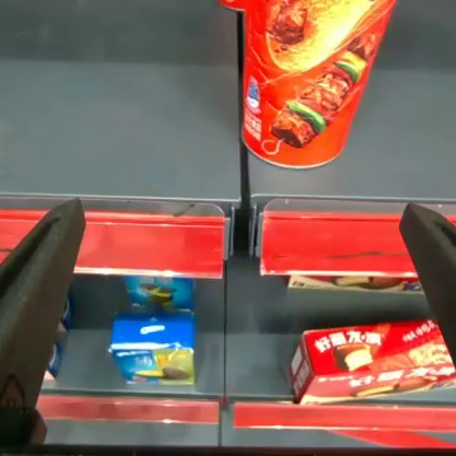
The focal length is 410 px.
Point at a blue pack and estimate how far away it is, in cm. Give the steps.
Position in the image: (151, 348)
Endpoints: (109, 348), (193, 348)
Size in the image = 193 - 109 = 84 px
Physical size: about 9.5 cm
Distance from the camera = focal length * physical size / size in the image = 410 * 9.5 / 84 = 46.4 cm
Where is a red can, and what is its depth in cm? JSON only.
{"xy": [312, 37], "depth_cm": 18.7}
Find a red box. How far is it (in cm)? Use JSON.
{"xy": [354, 361], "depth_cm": 48.2}
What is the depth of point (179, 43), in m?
0.332
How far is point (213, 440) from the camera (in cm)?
57.3
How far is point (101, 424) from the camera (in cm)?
58.1
